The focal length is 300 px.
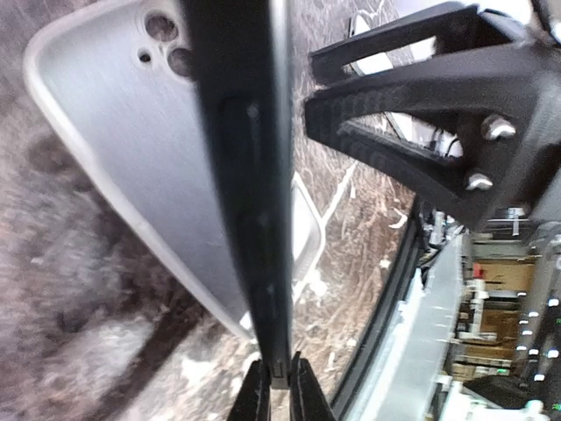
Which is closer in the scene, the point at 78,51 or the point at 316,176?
the point at 78,51

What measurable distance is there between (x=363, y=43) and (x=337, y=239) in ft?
0.417

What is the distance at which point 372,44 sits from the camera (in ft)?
0.362

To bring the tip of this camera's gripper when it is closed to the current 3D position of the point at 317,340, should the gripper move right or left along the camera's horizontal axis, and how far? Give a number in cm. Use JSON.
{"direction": "right", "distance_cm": 2.6}

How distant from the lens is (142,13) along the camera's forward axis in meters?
0.095

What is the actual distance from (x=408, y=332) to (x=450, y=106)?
0.334m

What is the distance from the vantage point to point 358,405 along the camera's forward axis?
232mm

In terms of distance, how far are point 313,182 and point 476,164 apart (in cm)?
10.5

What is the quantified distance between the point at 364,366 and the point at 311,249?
0.479 ft

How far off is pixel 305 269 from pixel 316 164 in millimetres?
64

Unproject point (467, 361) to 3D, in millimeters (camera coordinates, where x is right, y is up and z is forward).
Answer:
(2659, -2053, 3169)

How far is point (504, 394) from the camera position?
1479mm

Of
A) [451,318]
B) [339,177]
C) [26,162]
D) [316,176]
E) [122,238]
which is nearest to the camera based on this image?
[26,162]

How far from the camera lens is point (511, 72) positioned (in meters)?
0.056

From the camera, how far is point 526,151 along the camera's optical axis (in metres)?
0.068

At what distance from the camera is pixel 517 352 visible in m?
2.804

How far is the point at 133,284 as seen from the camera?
0.316ft

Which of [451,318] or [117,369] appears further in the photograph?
[451,318]

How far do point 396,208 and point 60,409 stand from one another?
1.008 feet

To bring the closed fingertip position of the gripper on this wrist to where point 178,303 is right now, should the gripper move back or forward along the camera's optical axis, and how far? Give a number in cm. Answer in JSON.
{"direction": "forward", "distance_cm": 1.7}

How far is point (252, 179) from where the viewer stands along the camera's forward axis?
0.040m

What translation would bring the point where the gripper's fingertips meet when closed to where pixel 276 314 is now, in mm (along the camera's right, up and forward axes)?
(-2, 33, -33)

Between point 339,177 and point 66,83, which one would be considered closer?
point 66,83

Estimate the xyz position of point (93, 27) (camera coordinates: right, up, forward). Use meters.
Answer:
(-0.065, 0.066, 0.081)

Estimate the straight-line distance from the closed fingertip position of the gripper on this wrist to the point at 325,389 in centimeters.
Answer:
12.8

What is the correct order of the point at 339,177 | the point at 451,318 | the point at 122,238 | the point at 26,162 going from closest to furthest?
the point at 26,162 < the point at 122,238 < the point at 339,177 < the point at 451,318

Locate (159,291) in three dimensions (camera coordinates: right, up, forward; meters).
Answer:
(-0.042, -0.030, 0.104)
